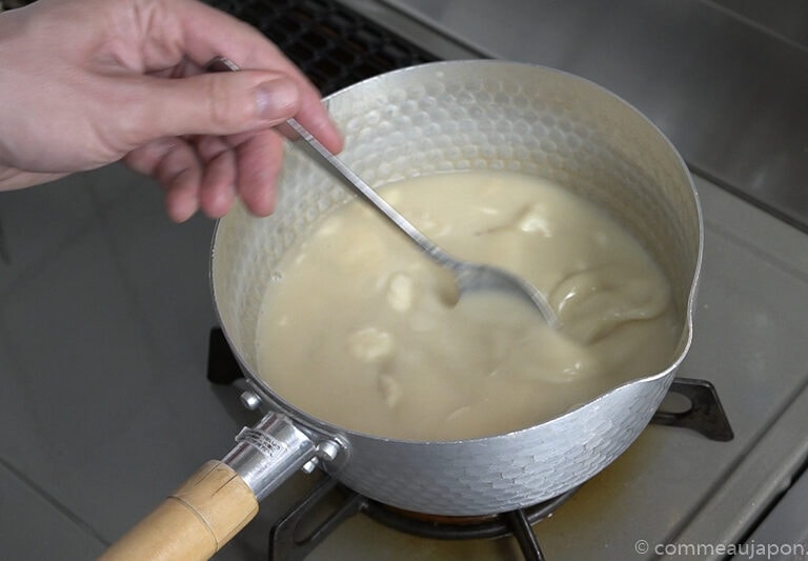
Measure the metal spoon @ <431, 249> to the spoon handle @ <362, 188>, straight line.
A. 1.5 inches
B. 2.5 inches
A. 1.5 inches

